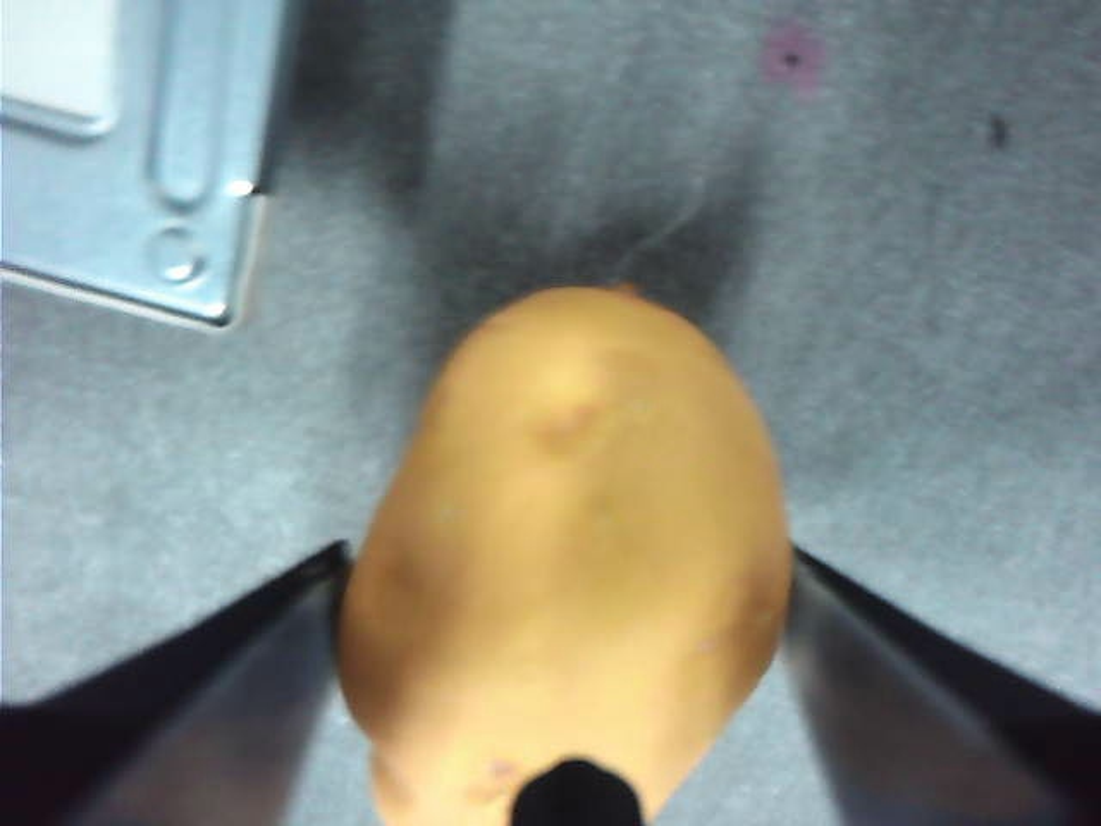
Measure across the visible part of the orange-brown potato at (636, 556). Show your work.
Physical size ≈ 6.3 cm
Edge pixels: (358, 556), (792, 556)
Apparent size = 792 − 358 = 434 px
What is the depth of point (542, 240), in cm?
14.4
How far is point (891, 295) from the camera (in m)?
0.14
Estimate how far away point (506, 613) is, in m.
0.10
